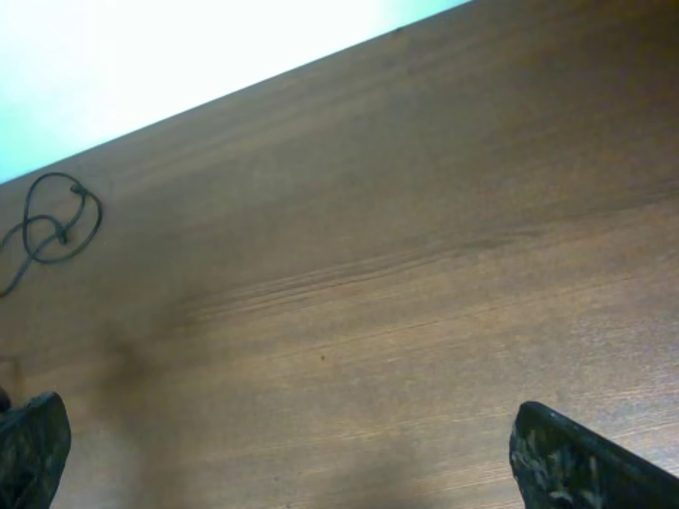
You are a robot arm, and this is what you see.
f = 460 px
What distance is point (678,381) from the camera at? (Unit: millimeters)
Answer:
Around 463 millimeters
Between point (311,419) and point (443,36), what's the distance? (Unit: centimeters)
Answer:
Around 60.0 centimeters
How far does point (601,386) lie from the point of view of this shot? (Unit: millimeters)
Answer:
Around 474 millimeters
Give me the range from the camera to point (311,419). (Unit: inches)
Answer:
Around 20.6 inches
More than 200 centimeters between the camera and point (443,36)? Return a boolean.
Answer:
False
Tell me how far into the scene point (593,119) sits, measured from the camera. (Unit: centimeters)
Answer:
Around 60.7 centimeters
